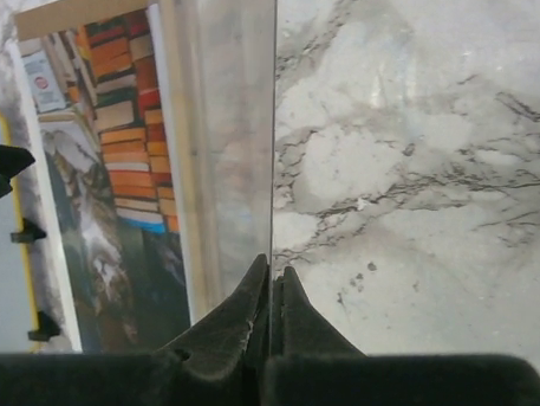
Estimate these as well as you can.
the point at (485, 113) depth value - 20.4 centimeters
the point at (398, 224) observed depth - 24.8 centimeters
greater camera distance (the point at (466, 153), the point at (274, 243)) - the point at (274, 243)
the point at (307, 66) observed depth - 26.8 centimeters
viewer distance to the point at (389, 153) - 24.3 centimeters
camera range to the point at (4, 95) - 62.1 centimeters
